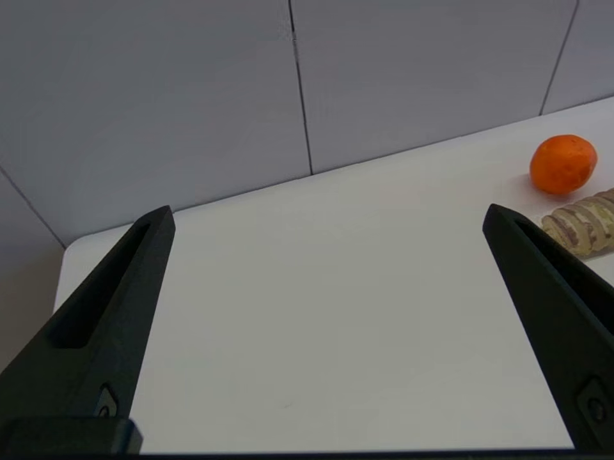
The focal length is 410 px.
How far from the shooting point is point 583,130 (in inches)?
26.07

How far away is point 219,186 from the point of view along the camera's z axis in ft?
2.077

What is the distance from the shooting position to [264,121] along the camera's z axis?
57.9 centimetres

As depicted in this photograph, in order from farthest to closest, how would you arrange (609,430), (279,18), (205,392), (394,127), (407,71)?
(394,127), (407,71), (279,18), (205,392), (609,430)

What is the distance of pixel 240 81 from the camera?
1.740 feet

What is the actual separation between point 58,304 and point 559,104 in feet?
2.749

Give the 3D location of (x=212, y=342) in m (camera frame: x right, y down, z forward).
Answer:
(-0.111, 0.132, 0.477)

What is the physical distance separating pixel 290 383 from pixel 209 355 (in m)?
0.101

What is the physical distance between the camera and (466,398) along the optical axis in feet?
1.311

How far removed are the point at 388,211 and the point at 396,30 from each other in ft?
0.780

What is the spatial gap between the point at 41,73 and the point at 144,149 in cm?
14.3

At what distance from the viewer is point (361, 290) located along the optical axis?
0.502m

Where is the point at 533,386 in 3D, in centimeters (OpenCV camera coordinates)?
(22.1, 15.4, 40.0)

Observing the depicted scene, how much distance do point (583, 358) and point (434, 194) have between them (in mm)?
543

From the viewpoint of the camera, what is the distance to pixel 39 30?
43.3 cm

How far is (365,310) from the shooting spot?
481 millimetres

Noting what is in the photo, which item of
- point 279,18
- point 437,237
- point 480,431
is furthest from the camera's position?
point 437,237

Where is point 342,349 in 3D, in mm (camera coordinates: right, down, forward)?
(39, 132, 451)

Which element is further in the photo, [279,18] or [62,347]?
[279,18]

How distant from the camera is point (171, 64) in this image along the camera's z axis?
0.493 m

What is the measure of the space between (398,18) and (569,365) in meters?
0.536

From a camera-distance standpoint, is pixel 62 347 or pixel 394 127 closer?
pixel 62 347

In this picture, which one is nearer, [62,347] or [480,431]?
[62,347]
